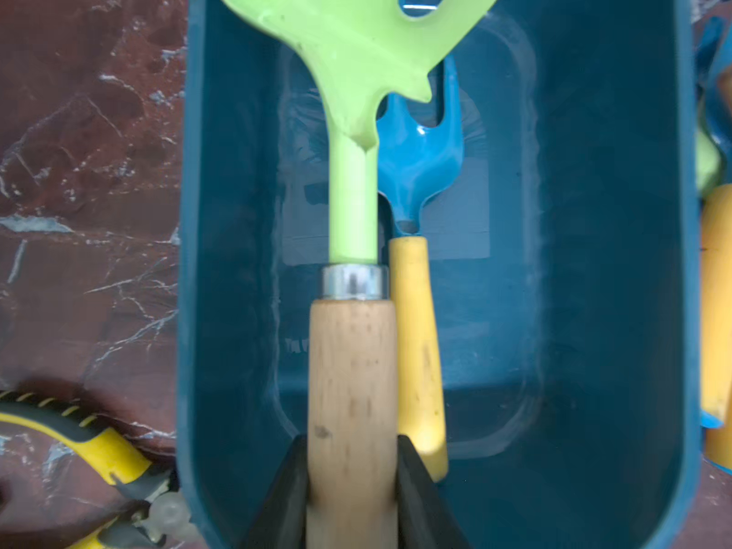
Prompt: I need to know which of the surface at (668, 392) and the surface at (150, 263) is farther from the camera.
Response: The surface at (150, 263)

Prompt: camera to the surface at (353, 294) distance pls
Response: 0.077 m

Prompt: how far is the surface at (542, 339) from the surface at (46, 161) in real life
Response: 0.268 m

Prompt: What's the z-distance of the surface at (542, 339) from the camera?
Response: 0.162 m

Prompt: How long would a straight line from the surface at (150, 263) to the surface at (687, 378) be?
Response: 0.223 m

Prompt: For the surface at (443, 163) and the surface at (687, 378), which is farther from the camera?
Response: The surface at (443, 163)

